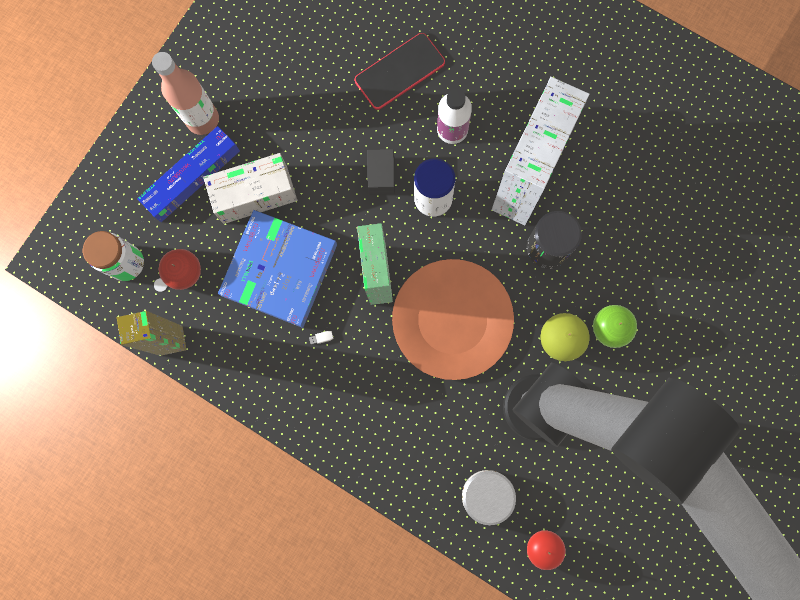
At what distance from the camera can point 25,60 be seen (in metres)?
2.33

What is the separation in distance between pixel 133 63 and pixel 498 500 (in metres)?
1.69

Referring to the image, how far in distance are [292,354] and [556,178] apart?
21.53 inches

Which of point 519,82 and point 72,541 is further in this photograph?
point 72,541

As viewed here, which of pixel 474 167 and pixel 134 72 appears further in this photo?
pixel 134 72

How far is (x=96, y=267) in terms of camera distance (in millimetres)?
1301

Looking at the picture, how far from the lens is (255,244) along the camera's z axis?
138.3 centimetres

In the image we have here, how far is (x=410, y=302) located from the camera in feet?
4.53

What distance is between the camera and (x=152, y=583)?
6.907 ft

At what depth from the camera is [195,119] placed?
4.519 ft

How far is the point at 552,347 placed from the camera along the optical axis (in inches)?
51.81

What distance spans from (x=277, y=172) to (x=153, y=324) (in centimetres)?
32.6

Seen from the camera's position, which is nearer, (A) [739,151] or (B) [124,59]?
(A) [739,151]

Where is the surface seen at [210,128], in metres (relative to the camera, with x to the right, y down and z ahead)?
(-0.333, -0.301, 1.435)

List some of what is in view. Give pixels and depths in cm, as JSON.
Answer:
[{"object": "box", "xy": [381, 172], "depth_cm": 138.1}]

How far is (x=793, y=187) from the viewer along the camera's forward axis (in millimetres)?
1408

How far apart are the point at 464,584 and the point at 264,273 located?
1.12m

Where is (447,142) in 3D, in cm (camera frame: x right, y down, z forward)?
(8.3, -27.6, 143.2)
